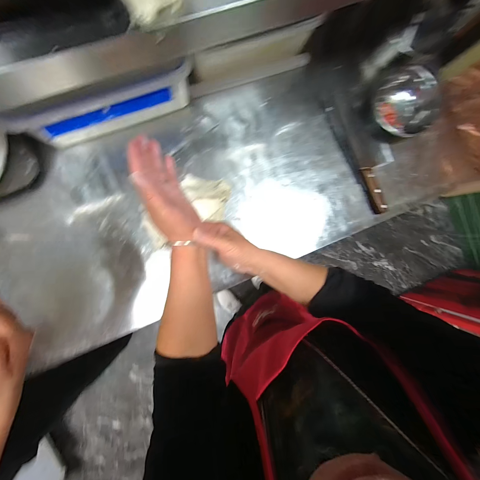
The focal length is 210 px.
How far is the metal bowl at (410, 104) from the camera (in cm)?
56.2
